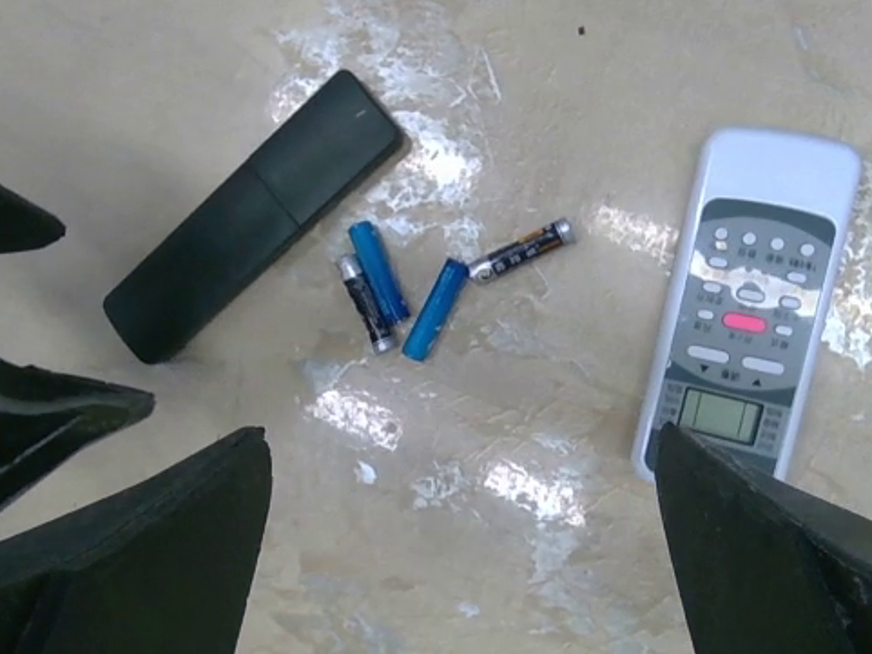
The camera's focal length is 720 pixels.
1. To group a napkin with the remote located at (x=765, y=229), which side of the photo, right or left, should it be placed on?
right
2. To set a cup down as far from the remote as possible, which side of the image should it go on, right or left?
left
